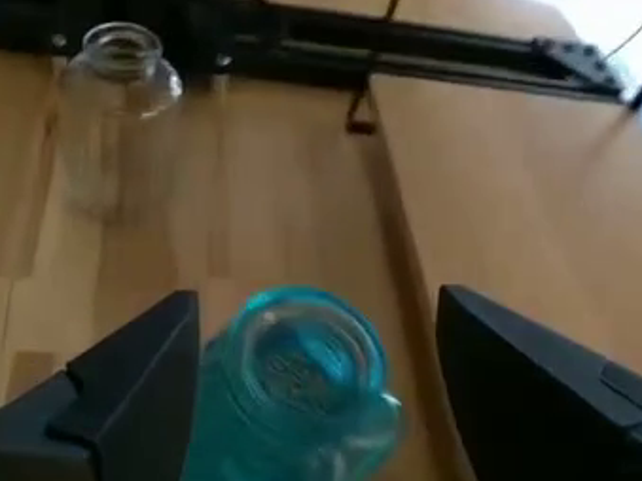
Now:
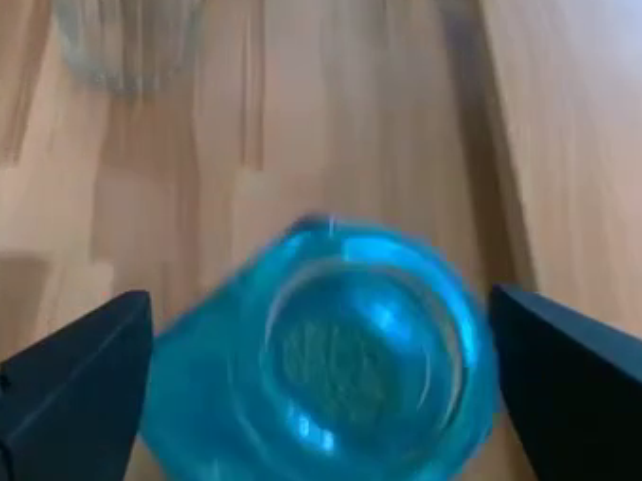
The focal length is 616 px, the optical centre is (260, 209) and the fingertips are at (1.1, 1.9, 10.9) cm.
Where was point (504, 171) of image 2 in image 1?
[413, 268]
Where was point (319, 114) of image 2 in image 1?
[271, 232]
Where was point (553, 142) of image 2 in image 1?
[448, 245]
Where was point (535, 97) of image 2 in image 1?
[432, 212]
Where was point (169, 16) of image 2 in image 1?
[153, 165]
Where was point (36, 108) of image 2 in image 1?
[44, 238]
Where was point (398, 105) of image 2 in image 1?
[331, 224]
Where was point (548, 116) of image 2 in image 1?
[443, 225]
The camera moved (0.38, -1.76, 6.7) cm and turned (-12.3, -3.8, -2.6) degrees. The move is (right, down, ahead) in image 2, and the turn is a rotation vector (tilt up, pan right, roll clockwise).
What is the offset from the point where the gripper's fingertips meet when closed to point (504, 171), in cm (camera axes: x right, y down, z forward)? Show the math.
Same point in image 1: (413, 268)
Lens distortion: small
Corrected for the turn = (413, 268) rotated by (12.3, 3.8, 2.6) degrees = (458, 143)
Disparity in x = 458 − 504 = -46 px
Pixels from centre = 458 − 260 = 198 px
Depth = (focal length × move right − pixels from centre × move ahead) ÷ disparity = (616 × 0.38 − 198 × 6.7) ÷ (-46) = (234.08 − 1326.6) ÷ (-46) = -1092.52 ÷ (-46) = 23.8 cm
Right of the camera = (x − centre x) × depth ÷ focal length = (504 − 260) × 23.8 ÷ 616 = 9.4 cm
Down from the camera = (y − centre y) × depth ÷ focal length = (171 − 209) × 23.8 ÷ 616 = -1.5 cm
Offset = (right, down, depth) − fingertips = (9.4, -1.5, 23.8) − (1.1, 1.9, 10.9) = (8.3, -3.4, 12.9) cm
Between the fingers? no
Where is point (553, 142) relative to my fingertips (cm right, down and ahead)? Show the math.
Same point in image 1: (448, 245)
Lens distortion: small
Corrected for the turn = (448, 245) rotated by (12.3, 3.8, 2.6) degrees = (497, 121)
Disparity in x = 497 − 553 = -56 px
Pixels from centre = 497 − 260 = 237 px
Depth = (focal length × move right − pixels from centre × move ahead) ÷ disparity = (616 × 0.38 − 237 × 6.7) ÷ (-56) = (234.08 − 1587.9) ÷ (-56) = -1353.82 ÷ (-56) = 24.2 cm
Right of the camera = (x − centre x) × depth ÷ focal length = (553 − 260) × 24.2 ÷ 616 = 11.5 cm
Down from the camera = (y − centre y) × depth ÷ focal length = (142 − 209) × 24.2 ÷ 616 = -2.6 cm
Offset = (right, down, depth) − fingertips = (11.5, -2.6, 24.2) − (1.1, 1.9, 10.9) = (10.4, -4.5, 13.3) cm
Between the fingers? no
